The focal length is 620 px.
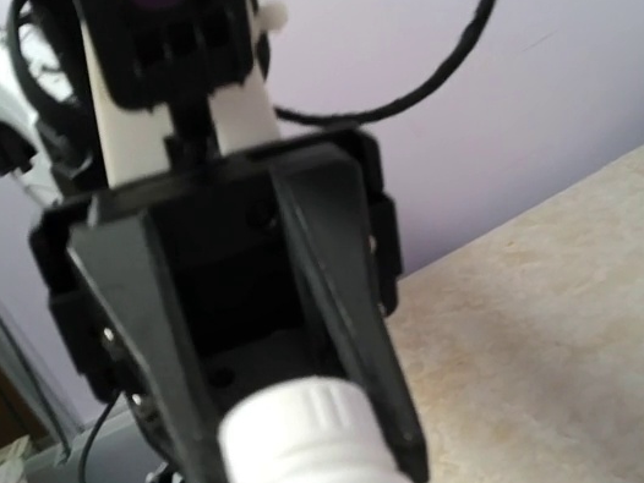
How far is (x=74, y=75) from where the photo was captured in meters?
0.214

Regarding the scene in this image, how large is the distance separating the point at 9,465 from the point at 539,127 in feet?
2.691

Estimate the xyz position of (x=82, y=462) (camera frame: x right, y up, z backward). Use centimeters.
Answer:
(-23.3, -21.7, -56.8)

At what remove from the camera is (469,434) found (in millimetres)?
484

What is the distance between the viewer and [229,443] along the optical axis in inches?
4.17

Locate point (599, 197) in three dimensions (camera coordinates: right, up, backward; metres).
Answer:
(0.332, 0.052, -0.712)

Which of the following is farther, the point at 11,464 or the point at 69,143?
the point at 11,464

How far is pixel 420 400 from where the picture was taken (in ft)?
1.803

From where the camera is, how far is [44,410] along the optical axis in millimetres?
747

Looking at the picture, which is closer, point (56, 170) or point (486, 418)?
point (56, 170)

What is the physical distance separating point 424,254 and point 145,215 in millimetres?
694

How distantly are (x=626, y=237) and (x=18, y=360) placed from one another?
0.717 meters

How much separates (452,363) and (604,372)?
0.483ft

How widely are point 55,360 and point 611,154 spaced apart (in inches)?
31.76

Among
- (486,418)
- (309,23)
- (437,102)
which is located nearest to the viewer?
(486,418)

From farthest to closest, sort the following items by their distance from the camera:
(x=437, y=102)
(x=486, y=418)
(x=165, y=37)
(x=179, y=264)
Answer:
(x=437, y=102), (x=486, y=418), (x=179, y=264), (x=165, y=37)

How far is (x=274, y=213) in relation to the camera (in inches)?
6.44

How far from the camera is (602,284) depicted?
1.861 feet

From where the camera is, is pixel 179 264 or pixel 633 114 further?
pixel 633 114

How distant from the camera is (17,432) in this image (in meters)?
0.813

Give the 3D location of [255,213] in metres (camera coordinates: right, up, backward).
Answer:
(-0.018, 0.007, -0.164)

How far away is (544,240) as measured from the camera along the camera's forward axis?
0.688m

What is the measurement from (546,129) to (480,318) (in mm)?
322
